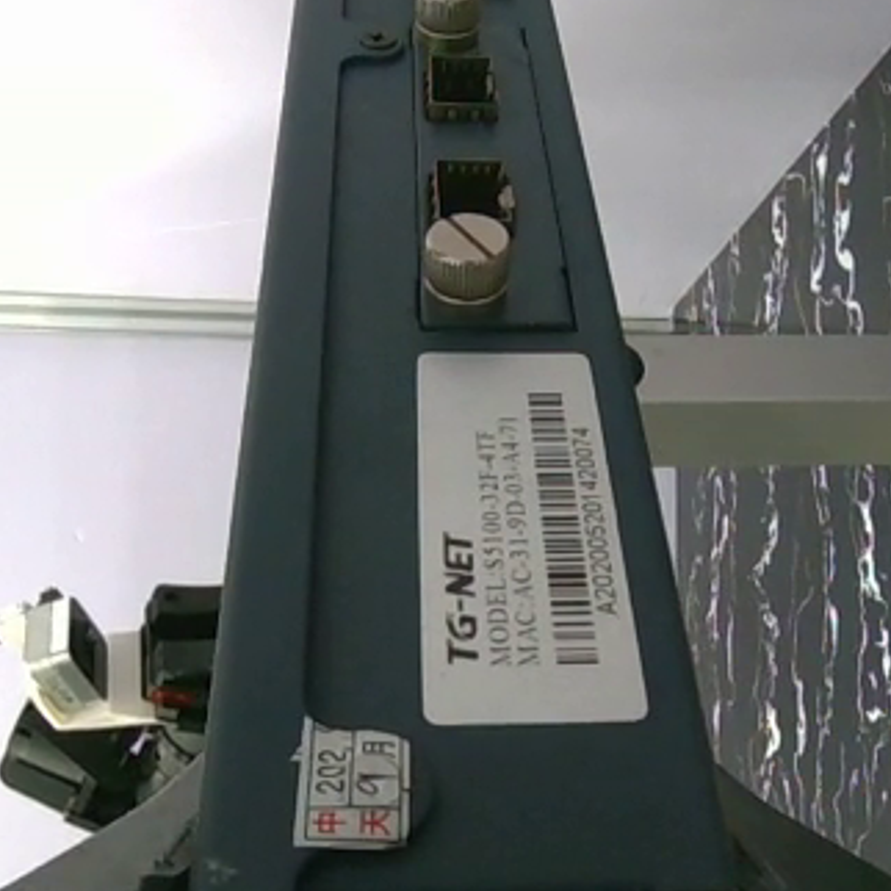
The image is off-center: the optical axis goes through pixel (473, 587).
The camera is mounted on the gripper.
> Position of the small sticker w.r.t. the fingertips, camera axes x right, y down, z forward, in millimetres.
-8, -4, -59
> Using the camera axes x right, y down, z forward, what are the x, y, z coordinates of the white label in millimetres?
6, -5, 108
